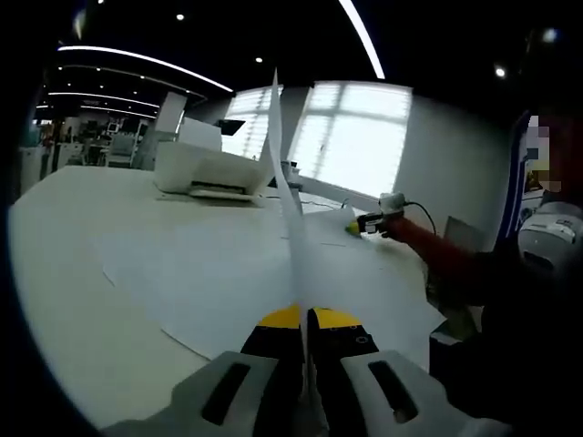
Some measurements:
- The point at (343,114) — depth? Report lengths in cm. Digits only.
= 259.0
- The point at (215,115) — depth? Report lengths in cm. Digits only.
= 425.3
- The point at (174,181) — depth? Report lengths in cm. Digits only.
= 44.5
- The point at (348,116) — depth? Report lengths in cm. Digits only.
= 255.6
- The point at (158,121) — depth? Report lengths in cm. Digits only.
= 360.6
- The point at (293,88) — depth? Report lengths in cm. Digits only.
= 300.7
